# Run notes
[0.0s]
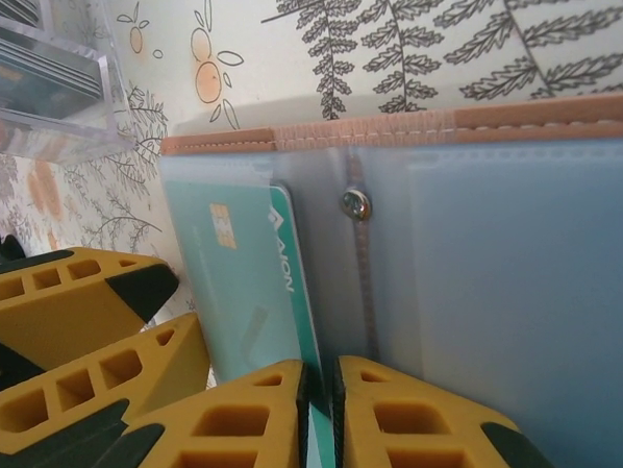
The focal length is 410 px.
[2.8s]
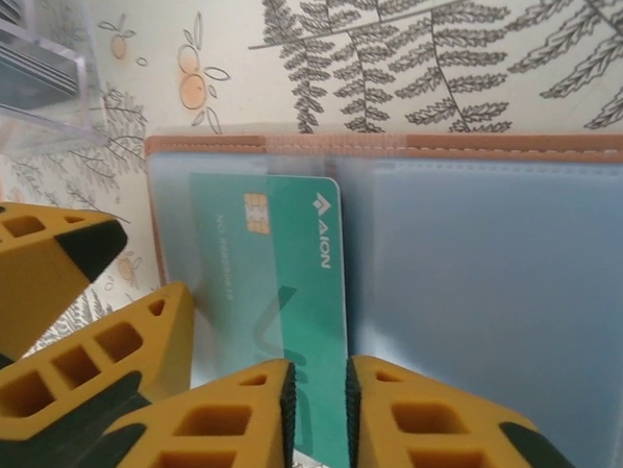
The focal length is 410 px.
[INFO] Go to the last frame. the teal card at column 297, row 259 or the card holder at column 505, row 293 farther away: the teal card
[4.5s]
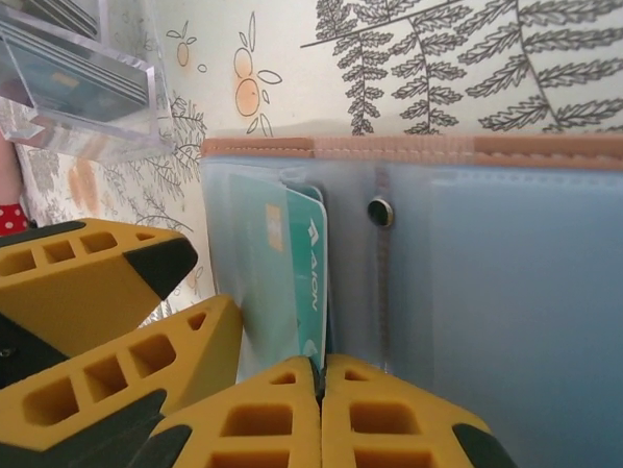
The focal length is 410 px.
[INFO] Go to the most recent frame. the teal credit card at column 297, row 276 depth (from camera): 104 millimetres
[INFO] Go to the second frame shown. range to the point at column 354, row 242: 101 millimetres
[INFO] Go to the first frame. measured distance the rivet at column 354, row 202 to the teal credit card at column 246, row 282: 38 millimetres
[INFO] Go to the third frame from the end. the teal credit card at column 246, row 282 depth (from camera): 101 millimetres
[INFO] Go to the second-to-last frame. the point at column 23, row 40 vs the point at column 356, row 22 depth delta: 48 millimetres
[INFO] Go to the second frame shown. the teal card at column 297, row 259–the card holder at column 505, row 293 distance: 49 millimetres
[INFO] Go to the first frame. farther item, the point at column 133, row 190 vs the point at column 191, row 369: the point at column 133, row 190
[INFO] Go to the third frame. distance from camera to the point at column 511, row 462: 54 millimetres
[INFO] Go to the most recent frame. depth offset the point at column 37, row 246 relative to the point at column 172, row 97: -29 millimetres
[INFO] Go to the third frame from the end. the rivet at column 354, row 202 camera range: 78 millimetres
